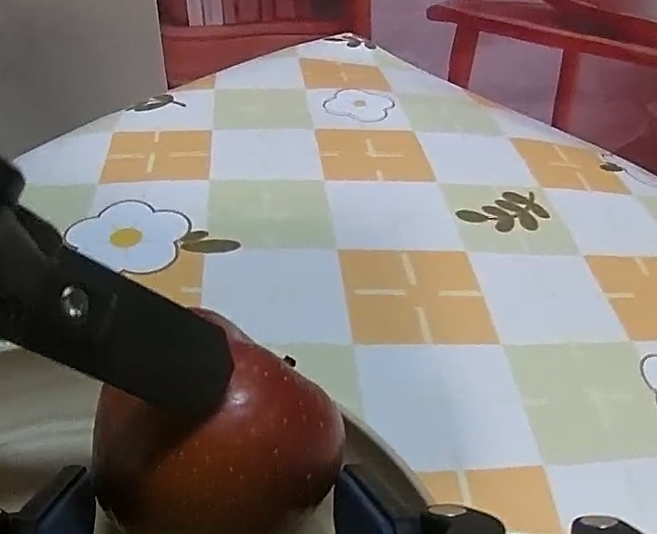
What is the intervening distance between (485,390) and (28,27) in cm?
96.3

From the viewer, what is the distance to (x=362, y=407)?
222mm

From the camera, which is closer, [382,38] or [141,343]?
[141,343]

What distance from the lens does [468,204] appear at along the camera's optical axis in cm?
31.9

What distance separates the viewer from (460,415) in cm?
22.1

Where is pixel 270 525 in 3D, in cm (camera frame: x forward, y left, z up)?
(12.6, 1.0, -4.9)

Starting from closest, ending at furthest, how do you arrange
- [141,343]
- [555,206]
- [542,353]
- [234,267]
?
[141,343] → [542,353] → [234,267] → [555,206]

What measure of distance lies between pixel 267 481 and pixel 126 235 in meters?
0.189

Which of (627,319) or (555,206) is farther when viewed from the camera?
(555,206)

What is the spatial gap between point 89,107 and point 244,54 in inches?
17.80

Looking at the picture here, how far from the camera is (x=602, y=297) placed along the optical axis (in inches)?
10.66

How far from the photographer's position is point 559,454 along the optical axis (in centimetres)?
20.9

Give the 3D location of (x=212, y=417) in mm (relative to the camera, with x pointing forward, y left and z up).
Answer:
(121, 21, -27)

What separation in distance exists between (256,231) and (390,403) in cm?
10.5

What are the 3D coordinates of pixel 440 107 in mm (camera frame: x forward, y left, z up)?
(404, -68, 94)

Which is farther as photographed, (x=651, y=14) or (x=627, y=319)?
(x=651, y=14)

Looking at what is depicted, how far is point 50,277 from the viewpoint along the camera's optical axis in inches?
3.76

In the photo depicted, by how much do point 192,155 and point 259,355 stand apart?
0.760ft

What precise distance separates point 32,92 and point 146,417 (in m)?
1.034

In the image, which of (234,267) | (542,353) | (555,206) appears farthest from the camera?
(555,206)

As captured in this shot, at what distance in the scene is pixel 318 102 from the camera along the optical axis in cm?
39.8

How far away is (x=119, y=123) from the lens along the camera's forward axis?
373 mm

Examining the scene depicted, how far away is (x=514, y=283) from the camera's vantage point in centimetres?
27.5
